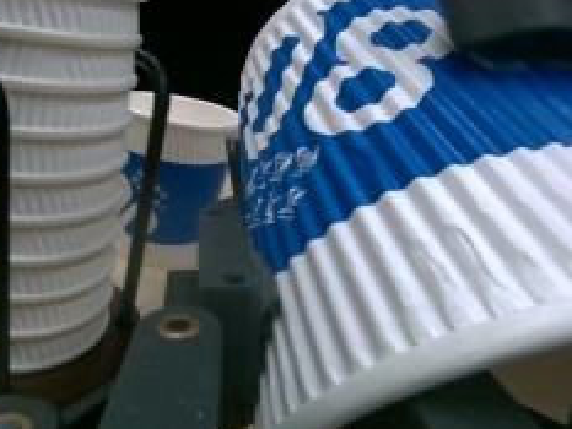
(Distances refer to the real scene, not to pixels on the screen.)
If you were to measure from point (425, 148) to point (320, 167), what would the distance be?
0.02 m

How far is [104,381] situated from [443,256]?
0.17 m

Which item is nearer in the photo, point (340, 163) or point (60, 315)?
point (340, 163)

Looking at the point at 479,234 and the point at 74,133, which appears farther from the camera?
the point at 74,133

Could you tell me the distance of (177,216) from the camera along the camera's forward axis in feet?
0.97

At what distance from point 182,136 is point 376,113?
0.20m

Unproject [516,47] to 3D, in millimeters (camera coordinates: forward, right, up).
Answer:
(91, 37, 27)

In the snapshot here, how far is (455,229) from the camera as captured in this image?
7.0 cm

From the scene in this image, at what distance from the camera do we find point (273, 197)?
0.09 meters

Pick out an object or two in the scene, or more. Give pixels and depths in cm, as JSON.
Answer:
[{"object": "cup", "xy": [472, 197], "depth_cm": 7.3}]

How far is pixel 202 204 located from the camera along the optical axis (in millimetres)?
300

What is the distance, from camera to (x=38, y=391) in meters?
0.18

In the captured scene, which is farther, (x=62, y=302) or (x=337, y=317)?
(x=62, y=302)

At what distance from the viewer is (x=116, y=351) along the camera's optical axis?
0.21 metres

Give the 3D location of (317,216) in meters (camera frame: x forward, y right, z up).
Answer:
(0.084, 0.005, 0.000)

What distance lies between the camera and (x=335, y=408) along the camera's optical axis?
0.220 ft

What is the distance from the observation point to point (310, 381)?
0.07m

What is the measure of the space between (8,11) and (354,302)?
5.17 inches
